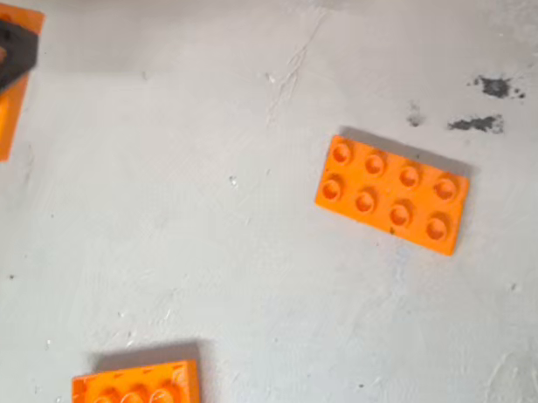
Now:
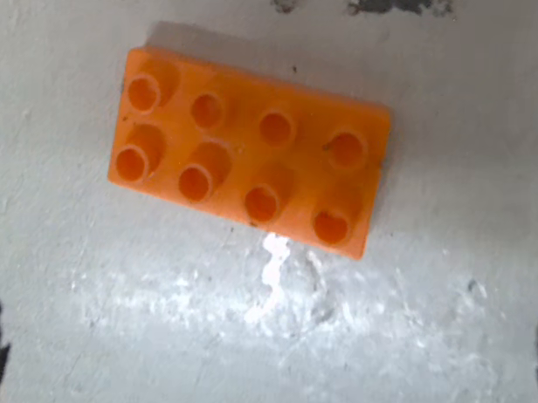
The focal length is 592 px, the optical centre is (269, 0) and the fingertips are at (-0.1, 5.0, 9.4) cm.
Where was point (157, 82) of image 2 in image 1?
[346, 150]
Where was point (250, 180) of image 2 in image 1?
[392, 205]
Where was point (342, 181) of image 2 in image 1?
[442, 212]
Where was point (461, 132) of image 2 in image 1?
[507, 195]
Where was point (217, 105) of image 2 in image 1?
[377, 164]
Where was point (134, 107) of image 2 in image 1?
[334, 162]
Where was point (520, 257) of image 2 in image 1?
out of view
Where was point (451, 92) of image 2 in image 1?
[501, 174]
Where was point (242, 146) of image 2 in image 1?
[388, 187]
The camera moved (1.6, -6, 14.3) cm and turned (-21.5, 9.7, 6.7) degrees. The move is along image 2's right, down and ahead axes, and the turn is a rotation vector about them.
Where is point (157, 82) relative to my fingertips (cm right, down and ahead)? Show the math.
Same point in image 1: (346, 150)
Lens distortion: small, but non-square pixels can throw off triangulation
Depth ≈ 13.7 cm
Right of the camera = (x − centre x) × depth / focal length = (157 − 269) × 13.7 / 592 = -2.6 cm
Down from the camera = (y − centre y) × depth / focal length = (82 − 0) × 13.7 / 592 = 1.9 cm
From the fingertips = (right, down, depth) − fingertips = (-2.6, 1.9, 13.7) − (-0.1, 5.0, 9.4) = (-2.5, -3.1, 4.3) cm
Between the fingers? no
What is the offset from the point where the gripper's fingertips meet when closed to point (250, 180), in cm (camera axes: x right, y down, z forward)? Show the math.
Same point in image 1: (392, 205)
Lens distortion: small
Corrected for the turn = (392, 205) rotated by (21.5, -9.7, -6.7) degrees = (294, -35)
Disparity in y = -35 − 180 = -215 px
Pixels from centre = -35 − 0 = -35 px
Depth = (focal length × move down − pixels from centre × move ahead) / disparity = (592 × (-6) − (-35) × 14.3) / (-215) = (-3552 − (-500.5)) / (-215) = -3051.5 / (-215) = 14.2 cm
Right of the camera ≈ -0.5 cm
Down from the camera ≈ 4.0 cm
From the fingertips = (right, down, depth) − fingertips = (-0.5, 4.0, 14.2) − (-0.1, 5.0, 9.4) = (-0.4, -1.0, 4.8) cm
Between the fingers? no
